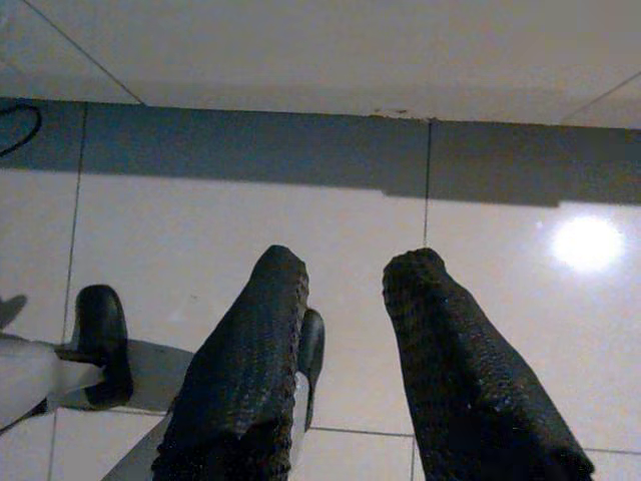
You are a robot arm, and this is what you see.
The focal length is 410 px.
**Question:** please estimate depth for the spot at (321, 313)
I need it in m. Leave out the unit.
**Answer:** 0.622

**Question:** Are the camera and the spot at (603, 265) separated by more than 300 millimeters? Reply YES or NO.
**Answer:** YES.

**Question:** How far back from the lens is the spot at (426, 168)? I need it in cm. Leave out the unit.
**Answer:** 62.9

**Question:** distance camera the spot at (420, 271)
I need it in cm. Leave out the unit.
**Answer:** 8.6

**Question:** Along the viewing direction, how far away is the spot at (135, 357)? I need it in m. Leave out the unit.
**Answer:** 0.643

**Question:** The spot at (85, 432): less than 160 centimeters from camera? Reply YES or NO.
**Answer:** YES.

